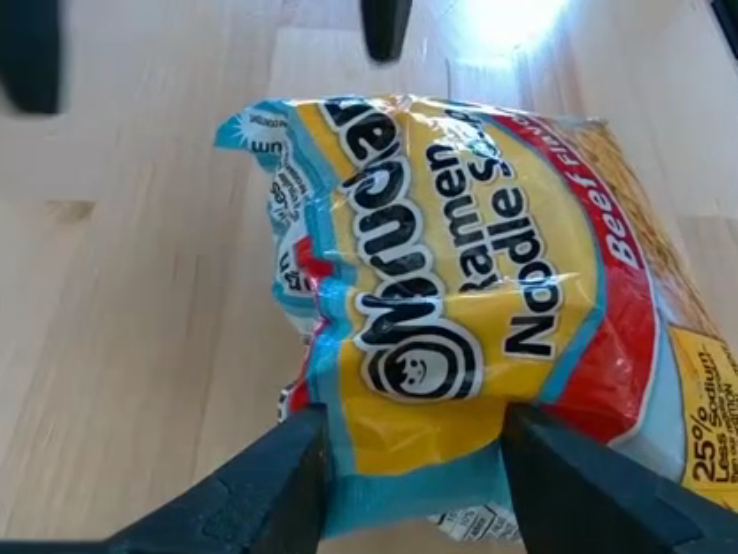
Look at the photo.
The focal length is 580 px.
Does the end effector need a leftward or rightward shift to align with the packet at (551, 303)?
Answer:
right
